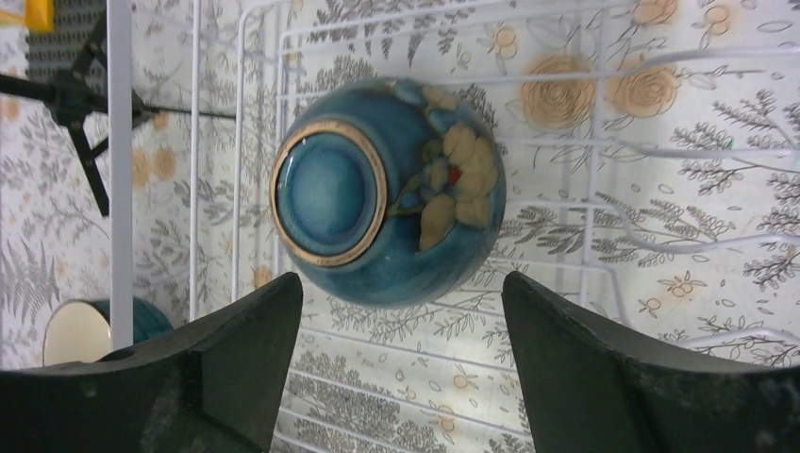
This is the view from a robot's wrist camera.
left or right of the gripper, the rack near (274, 57)? Tell me briefly.
Answer: Left, as far as I can tell.
Estimate the camera's range to the rack near (274, 57). Answer in a sentence.
Answer: I'd say 0.295 m.
